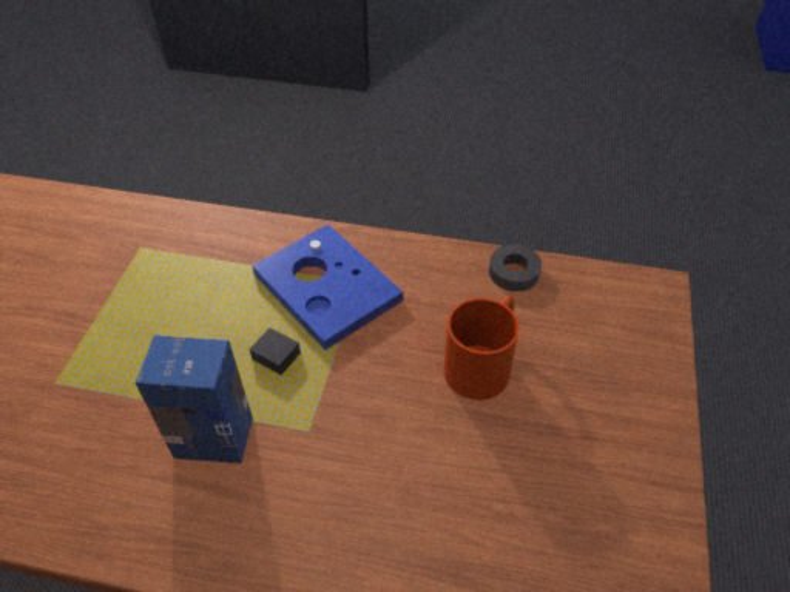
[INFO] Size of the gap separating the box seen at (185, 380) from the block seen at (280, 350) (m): 0.063 m
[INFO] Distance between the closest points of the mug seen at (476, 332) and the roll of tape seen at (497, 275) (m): 0.068 m
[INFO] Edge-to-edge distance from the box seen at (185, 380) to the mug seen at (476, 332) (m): 0.222 m
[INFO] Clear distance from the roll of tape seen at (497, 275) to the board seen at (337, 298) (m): 0.120 m
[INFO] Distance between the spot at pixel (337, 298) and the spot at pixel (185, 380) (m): 0.269 m
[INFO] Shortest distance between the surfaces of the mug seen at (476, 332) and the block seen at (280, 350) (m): 0.171 m
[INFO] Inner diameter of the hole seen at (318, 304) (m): 0.031 m
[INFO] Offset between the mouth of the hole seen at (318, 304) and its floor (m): 0.008 m
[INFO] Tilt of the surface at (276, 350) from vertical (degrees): 89°
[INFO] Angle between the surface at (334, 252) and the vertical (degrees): 90°
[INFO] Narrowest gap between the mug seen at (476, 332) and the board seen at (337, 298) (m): 0.100 m
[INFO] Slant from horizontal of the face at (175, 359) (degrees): 0°
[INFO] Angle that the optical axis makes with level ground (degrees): 49°
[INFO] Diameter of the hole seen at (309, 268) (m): 0.045 m
